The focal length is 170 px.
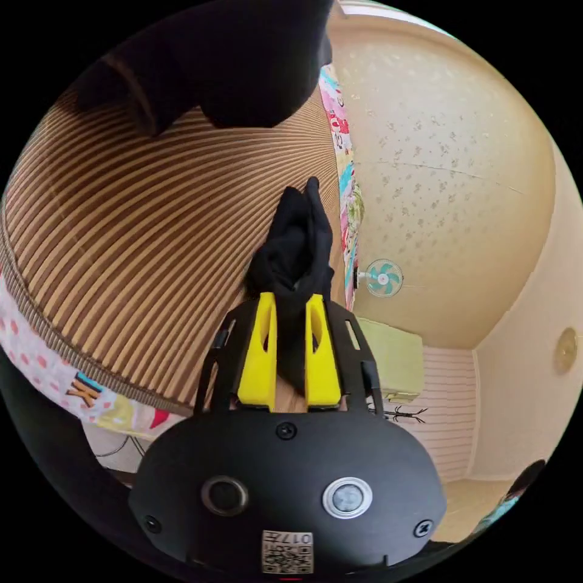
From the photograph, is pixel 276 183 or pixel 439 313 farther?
pixel 439 313

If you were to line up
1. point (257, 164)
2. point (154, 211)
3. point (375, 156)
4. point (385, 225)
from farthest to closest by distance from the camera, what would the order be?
point (385, 225), point (375, 156), point (257, 164), point (154, 211)

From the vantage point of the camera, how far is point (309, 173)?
0.367m

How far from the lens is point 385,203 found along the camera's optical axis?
1331mm

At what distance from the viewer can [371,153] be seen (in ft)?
3.503

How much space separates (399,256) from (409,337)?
1.340m

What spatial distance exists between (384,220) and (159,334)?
1.837m

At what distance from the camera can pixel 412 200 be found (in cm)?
120.4

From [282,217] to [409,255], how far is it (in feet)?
6.145

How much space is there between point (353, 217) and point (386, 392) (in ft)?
7.082

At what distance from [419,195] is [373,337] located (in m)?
1.918

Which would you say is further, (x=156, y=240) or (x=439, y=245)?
(x=439, y=245)

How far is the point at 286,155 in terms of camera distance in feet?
0.825

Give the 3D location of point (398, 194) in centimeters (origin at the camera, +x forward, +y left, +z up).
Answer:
(122.3, -95.0, 94.5)

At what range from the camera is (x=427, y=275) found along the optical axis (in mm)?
1625

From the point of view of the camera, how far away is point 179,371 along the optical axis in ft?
0.404

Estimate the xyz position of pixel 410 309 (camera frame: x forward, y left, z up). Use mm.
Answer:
(2019, -1576, -170)

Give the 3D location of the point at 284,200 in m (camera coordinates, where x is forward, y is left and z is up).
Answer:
(0.248, 0.017, 0.155)

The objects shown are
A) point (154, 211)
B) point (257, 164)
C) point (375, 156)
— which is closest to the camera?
point (154, 211)

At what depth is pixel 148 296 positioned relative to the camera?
0.099 metres

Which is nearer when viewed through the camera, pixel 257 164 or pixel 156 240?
pixel 156 240

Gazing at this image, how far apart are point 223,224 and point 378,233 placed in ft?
5.837

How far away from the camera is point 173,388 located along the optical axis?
0.116 m
